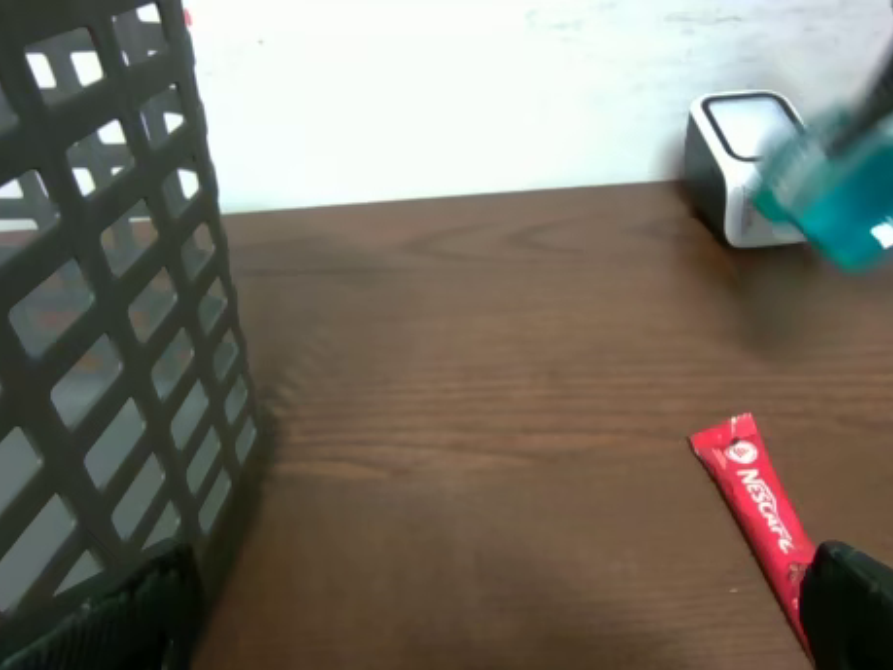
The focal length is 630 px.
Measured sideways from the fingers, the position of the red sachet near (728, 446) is 12 cm to the right.
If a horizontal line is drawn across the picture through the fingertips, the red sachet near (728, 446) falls above it.
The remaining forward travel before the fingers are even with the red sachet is 19 cm.
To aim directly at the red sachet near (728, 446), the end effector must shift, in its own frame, down.
